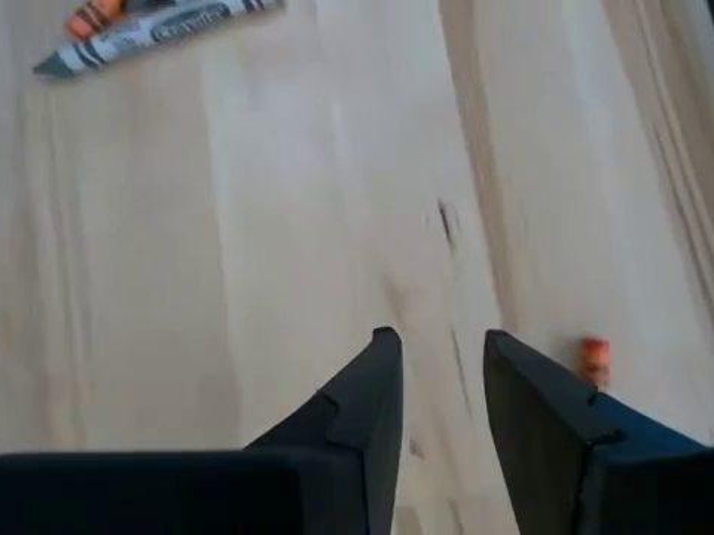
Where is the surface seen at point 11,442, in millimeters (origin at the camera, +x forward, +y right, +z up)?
(161, -107, -55)

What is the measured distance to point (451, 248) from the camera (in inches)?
5.98

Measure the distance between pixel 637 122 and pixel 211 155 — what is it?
14.2cm

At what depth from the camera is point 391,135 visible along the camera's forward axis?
160 mm

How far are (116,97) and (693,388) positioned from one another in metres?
0.212

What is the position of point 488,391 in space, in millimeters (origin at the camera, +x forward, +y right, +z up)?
(98, 28, -26)

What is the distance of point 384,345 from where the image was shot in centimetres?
9.4

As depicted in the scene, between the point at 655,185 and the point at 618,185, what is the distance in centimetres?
1.2

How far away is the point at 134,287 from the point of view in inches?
6.42

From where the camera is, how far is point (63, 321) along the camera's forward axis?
0.164m

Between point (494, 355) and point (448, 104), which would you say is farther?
point (448, 104)

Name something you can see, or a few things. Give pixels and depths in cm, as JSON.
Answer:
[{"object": "grey crayon", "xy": [158, 30], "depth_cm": 17.6}]

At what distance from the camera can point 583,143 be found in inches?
5.96

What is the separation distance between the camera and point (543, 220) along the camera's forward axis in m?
0.149

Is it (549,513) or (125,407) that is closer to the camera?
(549,513)

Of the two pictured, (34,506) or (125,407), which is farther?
(125,407)

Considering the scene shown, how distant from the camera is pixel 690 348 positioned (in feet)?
0.452
